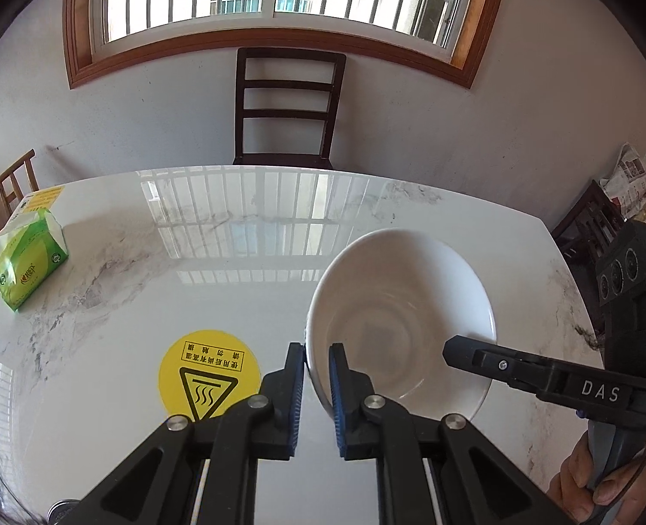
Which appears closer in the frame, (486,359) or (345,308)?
(486,359)

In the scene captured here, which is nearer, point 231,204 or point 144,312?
point 144,312

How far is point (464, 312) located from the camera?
0.141 meters

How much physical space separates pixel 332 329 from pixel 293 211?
0.225 metres

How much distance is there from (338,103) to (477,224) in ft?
2.211

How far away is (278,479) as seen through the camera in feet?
0.513

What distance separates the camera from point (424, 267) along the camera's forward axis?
0.485 feet

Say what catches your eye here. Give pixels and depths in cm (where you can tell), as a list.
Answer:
- dark wooden chair (286,107): 79.9 cm
- marble table (190,261): 26.8 cm
- green tissue pack (29,258)
- white bowl (402,312): 15.7 cm
- round yellow hot-surface sticker (210,373): 20.2 cm

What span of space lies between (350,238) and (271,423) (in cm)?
27.4

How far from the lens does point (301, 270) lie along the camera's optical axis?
284 millimetres

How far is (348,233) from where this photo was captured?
0.328m

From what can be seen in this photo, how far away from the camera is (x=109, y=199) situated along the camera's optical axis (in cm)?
31.0

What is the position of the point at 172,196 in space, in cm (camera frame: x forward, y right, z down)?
(32.7, -21.6, -9.9)

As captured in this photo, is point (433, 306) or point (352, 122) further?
point (352, 122)

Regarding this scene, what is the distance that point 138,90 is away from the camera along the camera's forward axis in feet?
1.984

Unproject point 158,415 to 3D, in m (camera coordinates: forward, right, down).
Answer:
(0.167, -0.143, 0.131)

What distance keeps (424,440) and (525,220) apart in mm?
609

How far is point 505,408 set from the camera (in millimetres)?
213
